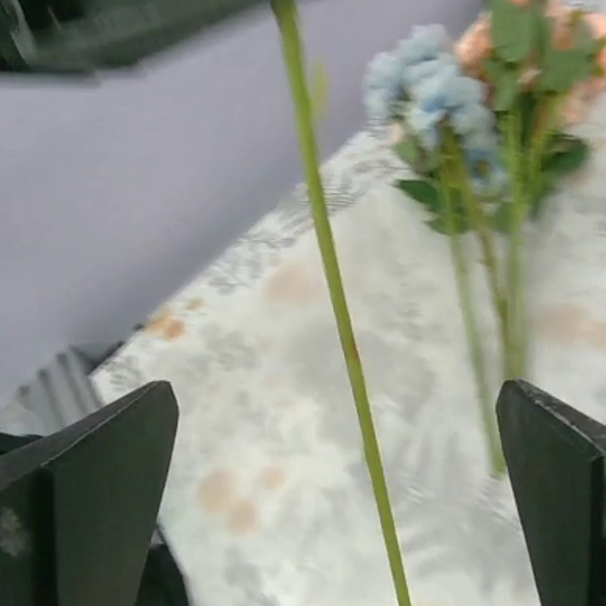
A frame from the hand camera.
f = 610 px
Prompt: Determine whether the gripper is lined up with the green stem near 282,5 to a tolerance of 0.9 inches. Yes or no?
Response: No

